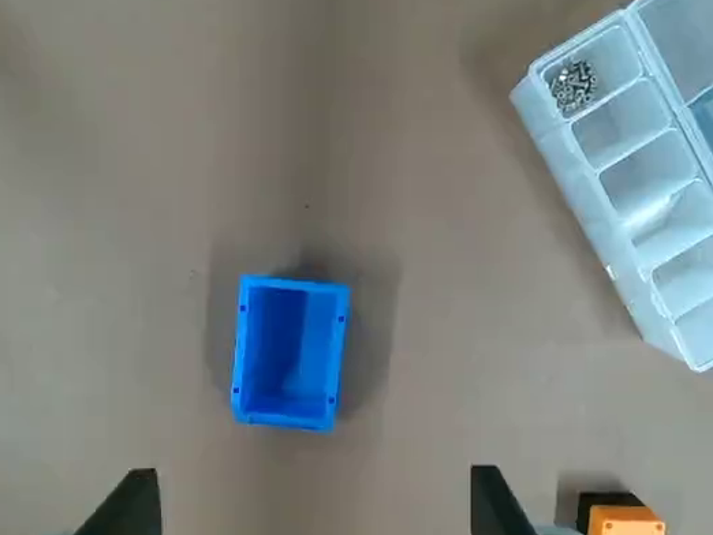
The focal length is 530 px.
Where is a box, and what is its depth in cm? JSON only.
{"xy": [290, 320], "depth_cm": 62.8}
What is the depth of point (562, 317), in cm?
62.7
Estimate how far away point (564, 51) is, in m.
0.502
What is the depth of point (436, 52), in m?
0.589
